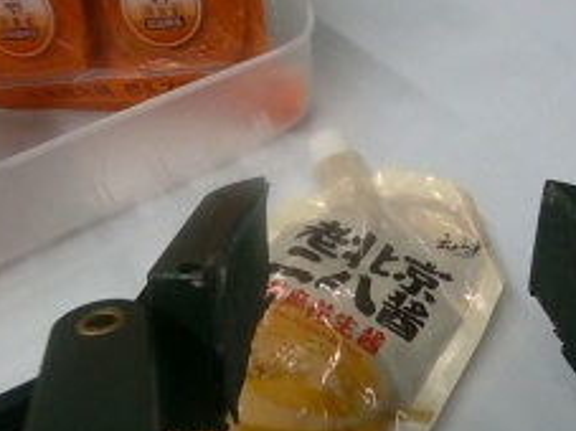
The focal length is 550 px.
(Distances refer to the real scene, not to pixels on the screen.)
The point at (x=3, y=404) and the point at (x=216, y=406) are 26 millimetres apart.
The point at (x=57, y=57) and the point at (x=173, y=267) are 227 millimetres apart.
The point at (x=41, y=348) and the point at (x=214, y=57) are 140 millimetres apart.
